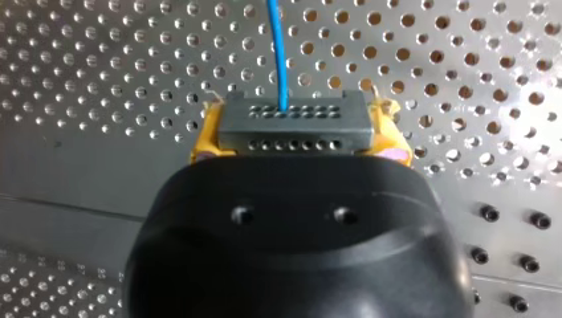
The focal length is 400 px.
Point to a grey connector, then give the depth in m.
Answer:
(292, 122), 0.124 m

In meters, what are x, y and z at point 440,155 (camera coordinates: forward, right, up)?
(0.256, 0.103, 0.005)

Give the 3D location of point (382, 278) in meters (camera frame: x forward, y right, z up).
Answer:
(0.070, 0.018, -0.020)

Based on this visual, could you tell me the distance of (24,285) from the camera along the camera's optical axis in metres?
0.36

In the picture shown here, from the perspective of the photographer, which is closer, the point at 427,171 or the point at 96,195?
the point at 427,171

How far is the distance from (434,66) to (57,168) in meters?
0.29

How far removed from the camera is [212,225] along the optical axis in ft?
0.25

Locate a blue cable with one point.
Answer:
[279,53]

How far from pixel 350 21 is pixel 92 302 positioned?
0.31m

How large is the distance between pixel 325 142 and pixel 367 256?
0.06 metres

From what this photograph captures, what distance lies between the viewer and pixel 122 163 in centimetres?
31.0

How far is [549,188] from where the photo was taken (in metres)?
0.25

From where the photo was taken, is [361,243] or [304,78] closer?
[361,243]

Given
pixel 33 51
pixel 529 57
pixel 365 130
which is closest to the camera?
pixel 365 130

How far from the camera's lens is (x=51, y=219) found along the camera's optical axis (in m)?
0.34

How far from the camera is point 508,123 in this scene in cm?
24.4

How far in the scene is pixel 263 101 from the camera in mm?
134

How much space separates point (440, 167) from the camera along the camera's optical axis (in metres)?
0.26
